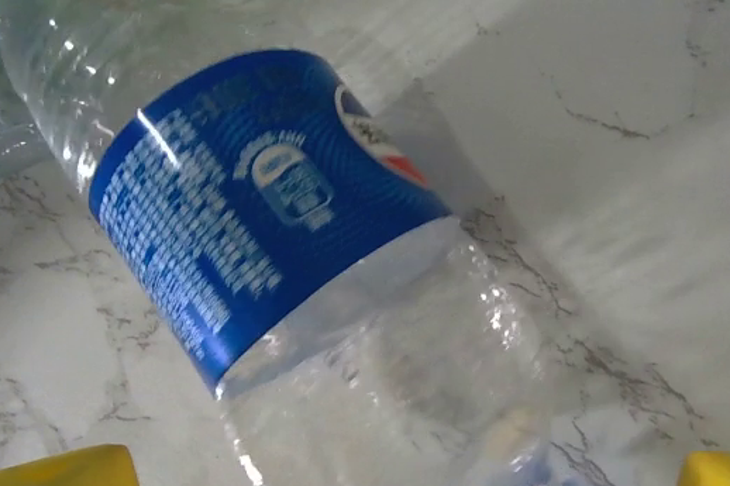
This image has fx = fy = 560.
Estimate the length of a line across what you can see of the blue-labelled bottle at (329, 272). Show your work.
Actual size ~ 4.9 cm
Edge pixels: (191, 356), (443, 204)
Apparent size = sqrt((443 - 191)**2 + (356 - 204)**2) = 294 px
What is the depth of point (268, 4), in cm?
15.2
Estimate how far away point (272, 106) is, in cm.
9.0
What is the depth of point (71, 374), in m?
0.163
